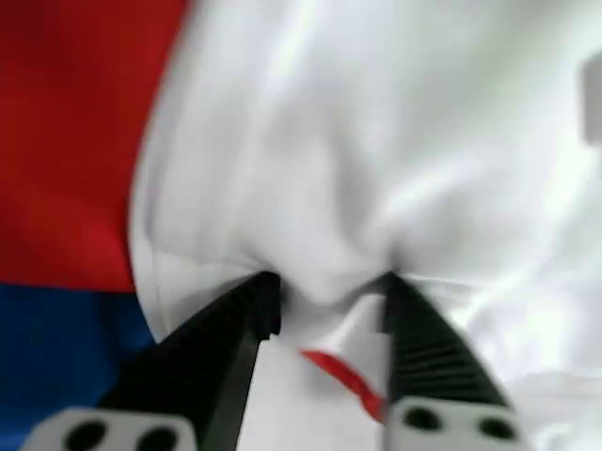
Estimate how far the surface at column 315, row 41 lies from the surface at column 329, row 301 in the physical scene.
~8.4 centimeters
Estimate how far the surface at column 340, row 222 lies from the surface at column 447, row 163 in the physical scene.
~3.7 centimeters
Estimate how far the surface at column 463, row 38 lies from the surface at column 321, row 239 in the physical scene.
~7.3 centimeters
